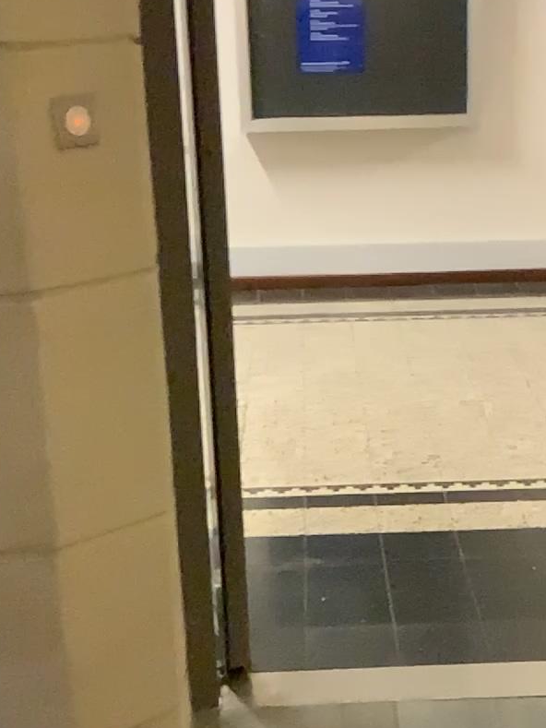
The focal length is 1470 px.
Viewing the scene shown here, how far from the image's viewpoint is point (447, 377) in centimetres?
493

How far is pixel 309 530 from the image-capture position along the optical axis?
12.7 ft

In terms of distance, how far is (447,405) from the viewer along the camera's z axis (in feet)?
15.6

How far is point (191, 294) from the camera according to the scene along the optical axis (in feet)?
9.23

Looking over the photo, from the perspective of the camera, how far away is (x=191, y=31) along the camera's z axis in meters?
2.71

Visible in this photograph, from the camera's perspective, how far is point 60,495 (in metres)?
2.52

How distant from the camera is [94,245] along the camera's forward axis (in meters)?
2.45

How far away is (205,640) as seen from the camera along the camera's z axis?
117 inches
